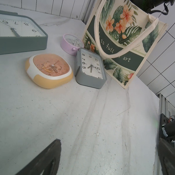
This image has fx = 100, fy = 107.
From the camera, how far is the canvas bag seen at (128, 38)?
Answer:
Roughly 30.3 cm
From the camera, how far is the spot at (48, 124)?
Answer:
Roughly 22.4 cm
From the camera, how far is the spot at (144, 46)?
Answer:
Roughly 31.3 cm
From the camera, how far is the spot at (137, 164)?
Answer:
Roughly 23.8 cm
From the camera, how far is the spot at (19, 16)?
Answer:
Roughly 33.3 cm
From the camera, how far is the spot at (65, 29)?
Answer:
Roughly 50.2 cm
